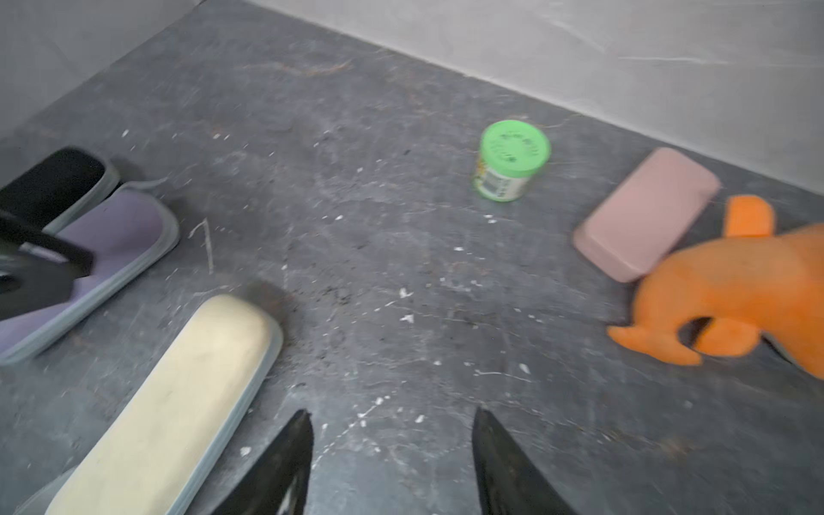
Do you know how wide the green-lidded jar at pixel x=513, y=154 is in mm? Roughly is fine.
around 62 mm
So how far away from us is the small pink case at pixel x=639, y=222 in this picture in mm? Roughly is fine.
around 286 mm
Could you tell me how far apart the orange plush toy at pixel x=719, y=290 and the green-lidded jar at pixel x=513, y=154 really are in mm? Roughly is fine.
around 198 mm
